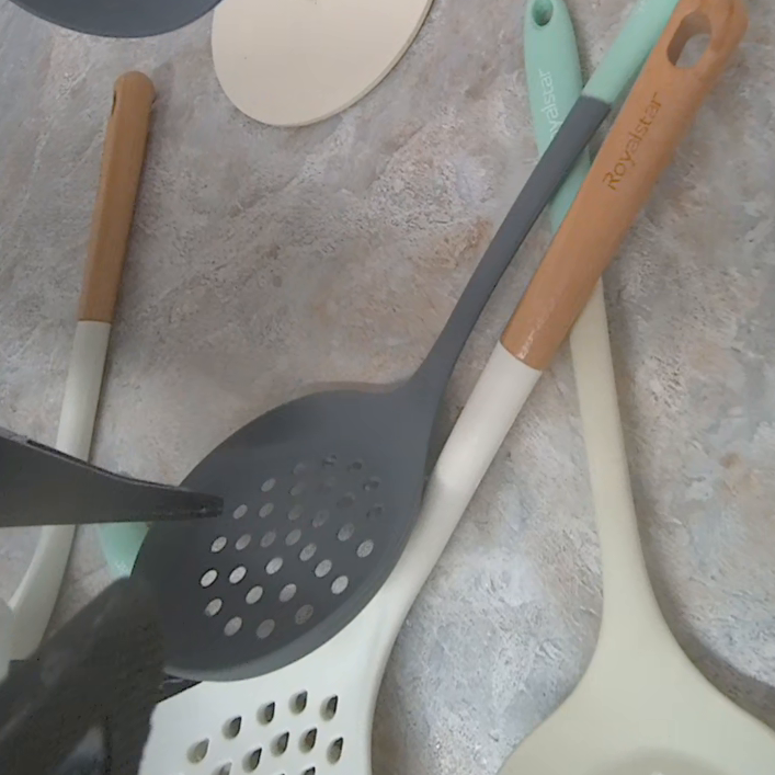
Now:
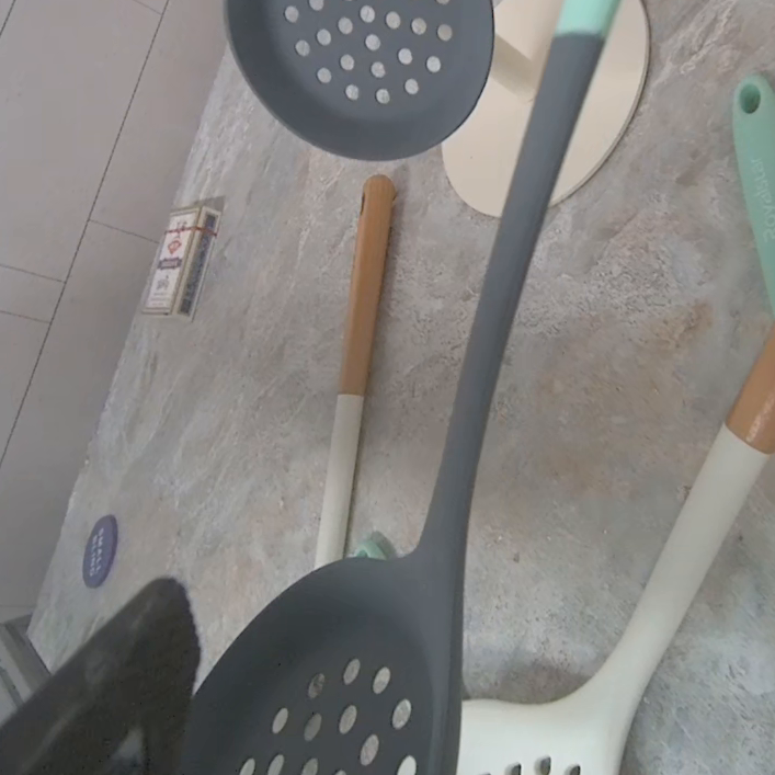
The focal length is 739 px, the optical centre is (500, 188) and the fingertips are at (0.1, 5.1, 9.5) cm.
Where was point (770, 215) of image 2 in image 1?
[555, 131]
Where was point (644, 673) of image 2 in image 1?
[407, 597]
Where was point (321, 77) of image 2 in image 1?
out of view
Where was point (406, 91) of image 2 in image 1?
out of view
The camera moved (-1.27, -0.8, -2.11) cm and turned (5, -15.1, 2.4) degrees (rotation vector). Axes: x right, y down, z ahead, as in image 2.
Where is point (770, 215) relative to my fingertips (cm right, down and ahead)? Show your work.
Same point in image 1: (555, 131)
Lens distortion: small, but non-square pixels can throw off triangulation
Depth by eye ≈ 28.2 cm
Right of the camera = (x − centre x) × depth ÷ focal length = (770 − 500) × 28.2 ÷ 739 = 10.3 cm
Down from the camera = (y − centre y) × depth ÷ focal length = (215 − 188) × 28.2 ÷ 739 = 1.0 cm
From the fingertips = (right, down, depth) − fingertips = (10.3, 1.0, 28.2) − (0.1, 5.1, 9.5) = (10.2, -4.1, 18.7) cm
Between the fingers? no
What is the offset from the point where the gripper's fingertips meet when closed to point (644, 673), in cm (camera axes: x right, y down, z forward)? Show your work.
Same point in image 1: (407, 597)
Lens distortion: small, but non-square pixels can throw off triangulation
Depth by eye ≈ 26.9 cm
Right of the camera ≈ 5.3 cm
Down from the camera ≈ 16.4 cm
From the fingertips = (right, down, depth) − fingertips = (5.3, 16.4, 26.9) − (0.1, 5.1, 9.5) = (5.2, 11.3, 17.4) cm
Between the fingers? no
